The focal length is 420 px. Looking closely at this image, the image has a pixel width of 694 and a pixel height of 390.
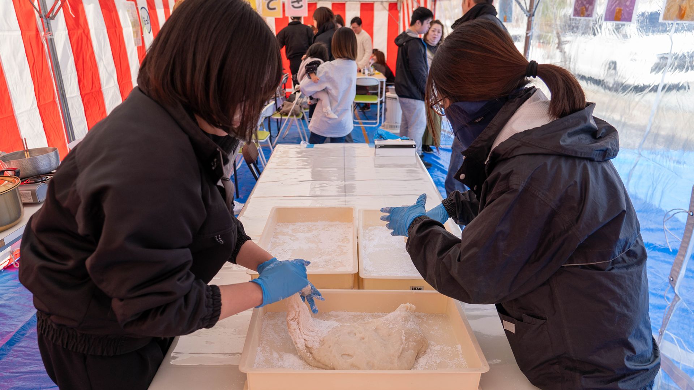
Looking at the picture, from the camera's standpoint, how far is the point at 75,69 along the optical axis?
4.29 meters

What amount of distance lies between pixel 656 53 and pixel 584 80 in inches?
29.9

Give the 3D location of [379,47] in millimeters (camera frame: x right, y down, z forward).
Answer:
(829, -3785, 10688)

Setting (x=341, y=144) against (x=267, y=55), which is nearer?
(x=267, y=55)

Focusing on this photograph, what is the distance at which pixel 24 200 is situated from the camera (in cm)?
216

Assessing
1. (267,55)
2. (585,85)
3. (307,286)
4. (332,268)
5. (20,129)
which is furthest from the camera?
(20,129)

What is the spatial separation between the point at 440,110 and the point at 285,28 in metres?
6.67

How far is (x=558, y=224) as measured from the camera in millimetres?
935

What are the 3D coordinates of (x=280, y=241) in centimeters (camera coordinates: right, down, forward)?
(-29, 20, 183)

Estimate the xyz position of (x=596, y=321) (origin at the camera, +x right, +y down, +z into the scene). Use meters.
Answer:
(0.59, 0.30, 0.99)

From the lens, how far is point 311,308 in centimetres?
132

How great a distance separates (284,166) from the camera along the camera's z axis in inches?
126

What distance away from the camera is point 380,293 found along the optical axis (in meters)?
1.38

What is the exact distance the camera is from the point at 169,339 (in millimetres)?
1256

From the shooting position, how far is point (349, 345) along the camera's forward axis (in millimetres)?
1172

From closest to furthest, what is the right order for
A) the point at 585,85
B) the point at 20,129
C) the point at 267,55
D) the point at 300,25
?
the point at 267,55, the point at 585,85, the point at 20,129, the point at 300,25

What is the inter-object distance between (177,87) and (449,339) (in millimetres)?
1031

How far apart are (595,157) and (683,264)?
1227mm

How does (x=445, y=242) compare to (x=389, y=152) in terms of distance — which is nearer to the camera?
(x=445, y=242)

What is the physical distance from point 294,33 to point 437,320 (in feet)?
22.4

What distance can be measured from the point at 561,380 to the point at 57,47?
479cm

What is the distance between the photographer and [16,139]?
3461 millimetres

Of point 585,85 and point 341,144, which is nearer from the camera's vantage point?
point 585,85
